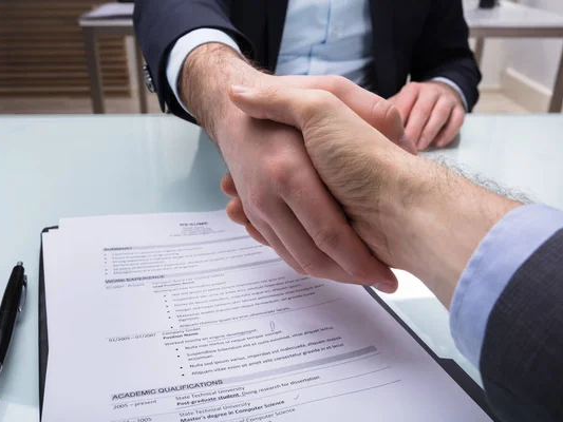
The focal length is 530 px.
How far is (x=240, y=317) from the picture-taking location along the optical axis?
17.3 inches

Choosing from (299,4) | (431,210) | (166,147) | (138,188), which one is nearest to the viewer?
(431,210)

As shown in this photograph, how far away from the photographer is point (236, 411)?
1.16 ft

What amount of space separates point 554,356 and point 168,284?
31 cm

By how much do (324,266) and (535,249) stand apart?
189mm

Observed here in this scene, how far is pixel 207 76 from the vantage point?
0.60m

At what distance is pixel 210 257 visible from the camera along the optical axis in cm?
52

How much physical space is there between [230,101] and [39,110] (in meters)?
2.95

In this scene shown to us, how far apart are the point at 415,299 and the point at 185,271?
216 mm

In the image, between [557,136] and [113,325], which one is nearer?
[113,325]

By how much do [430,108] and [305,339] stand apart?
0.50m

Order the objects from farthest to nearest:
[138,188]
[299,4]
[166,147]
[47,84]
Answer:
[47,84], [299,4], [166,147], [138,188]

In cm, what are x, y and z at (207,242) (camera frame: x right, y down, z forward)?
(-8, 3, 54)

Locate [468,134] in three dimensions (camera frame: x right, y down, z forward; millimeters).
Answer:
(300, -123, 854)

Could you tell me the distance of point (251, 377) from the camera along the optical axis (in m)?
0.38

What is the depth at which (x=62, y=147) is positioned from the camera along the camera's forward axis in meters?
0.77

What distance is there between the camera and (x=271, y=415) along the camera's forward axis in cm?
35

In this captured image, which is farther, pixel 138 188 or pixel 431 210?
pixel 138 188

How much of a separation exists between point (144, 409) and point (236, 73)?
360 mm

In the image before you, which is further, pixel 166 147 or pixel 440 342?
pixel 166 147

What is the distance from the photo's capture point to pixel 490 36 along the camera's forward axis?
1.97 meters

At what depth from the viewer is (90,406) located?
0.35m

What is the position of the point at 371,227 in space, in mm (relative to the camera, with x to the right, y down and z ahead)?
(79, 14, 468)
